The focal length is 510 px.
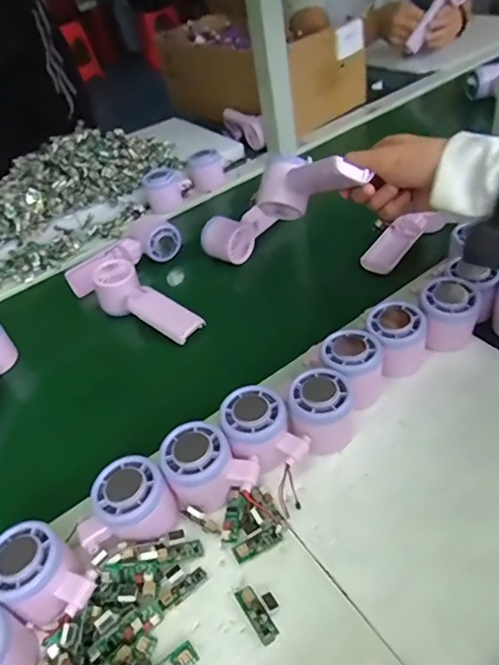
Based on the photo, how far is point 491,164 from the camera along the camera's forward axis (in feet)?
1.309

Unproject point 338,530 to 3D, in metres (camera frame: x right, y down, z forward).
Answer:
(0.069, 0.155, 0.395)

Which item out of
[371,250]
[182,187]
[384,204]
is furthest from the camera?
[182,187]

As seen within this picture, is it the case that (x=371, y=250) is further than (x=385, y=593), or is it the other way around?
(x=371, y=250)

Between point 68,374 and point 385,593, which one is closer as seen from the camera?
point 385,593

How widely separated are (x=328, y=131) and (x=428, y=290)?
55.4 centimetres

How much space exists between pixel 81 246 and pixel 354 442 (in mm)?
548

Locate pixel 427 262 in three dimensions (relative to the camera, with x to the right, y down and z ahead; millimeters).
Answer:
(246, -97, 701)

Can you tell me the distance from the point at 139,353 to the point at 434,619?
1.461 feet

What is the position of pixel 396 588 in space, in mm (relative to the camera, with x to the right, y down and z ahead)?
(106, 185, 364)

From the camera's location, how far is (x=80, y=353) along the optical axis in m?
0.658

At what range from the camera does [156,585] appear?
371 mm

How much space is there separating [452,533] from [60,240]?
2.183 ft

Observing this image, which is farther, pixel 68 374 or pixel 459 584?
pixel 68 374

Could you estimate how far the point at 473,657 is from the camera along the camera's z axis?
32.8cm

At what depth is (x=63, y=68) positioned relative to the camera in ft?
3.029

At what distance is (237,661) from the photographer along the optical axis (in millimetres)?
340

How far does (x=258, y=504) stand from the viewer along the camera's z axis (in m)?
0.398

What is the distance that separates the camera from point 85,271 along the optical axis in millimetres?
697

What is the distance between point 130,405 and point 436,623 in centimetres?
41.1

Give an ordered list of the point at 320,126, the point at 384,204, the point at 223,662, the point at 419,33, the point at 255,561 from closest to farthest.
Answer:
1. the point at 223,662
2. the point at 255,561
3. the point at 384,204
4. the point at 320,126
5. the point at 419,33

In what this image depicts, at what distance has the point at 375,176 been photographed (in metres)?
0.462

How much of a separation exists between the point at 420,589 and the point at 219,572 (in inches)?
5.79
